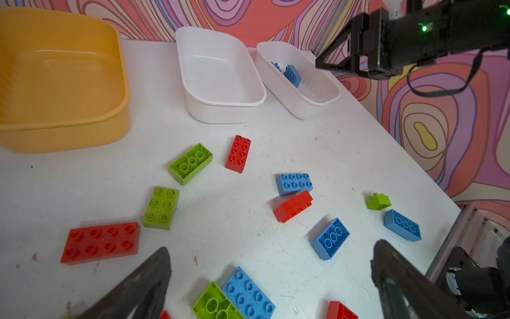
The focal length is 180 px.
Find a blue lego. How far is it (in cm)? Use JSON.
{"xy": [397, 223], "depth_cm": 35.6}
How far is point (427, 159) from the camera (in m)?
0.575
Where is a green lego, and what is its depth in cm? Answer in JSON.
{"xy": [195, 160], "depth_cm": 28.8}
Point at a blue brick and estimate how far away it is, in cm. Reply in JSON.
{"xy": [241, 290], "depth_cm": 21.7}
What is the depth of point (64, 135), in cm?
22.4
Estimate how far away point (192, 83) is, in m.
0.405
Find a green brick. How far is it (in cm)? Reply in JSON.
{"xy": [158, 217], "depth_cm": 23.0}
